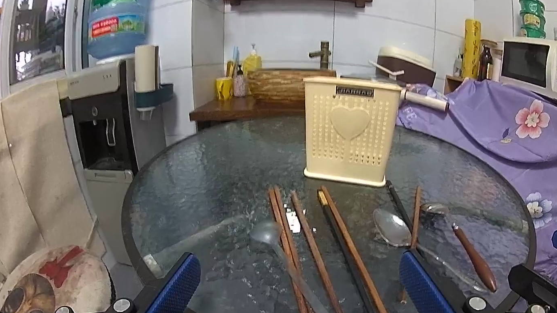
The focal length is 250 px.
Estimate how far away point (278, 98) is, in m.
0.917
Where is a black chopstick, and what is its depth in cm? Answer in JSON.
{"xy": [351, 266], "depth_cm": 22.7}
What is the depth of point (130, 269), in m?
0.978
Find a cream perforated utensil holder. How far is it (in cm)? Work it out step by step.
Position in the image: (349, 114)
Edges: (306, 124), (392, 136)
Apparent size = √((392 − 306)² + (136 − 124)²) = 87 px
Actual size ≈ 12.8 cm
Distance = focal length × actual size ÷ apparent size = 250 × 12.8 ÷ 87 = 36.8 cm
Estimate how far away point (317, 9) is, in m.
1.080
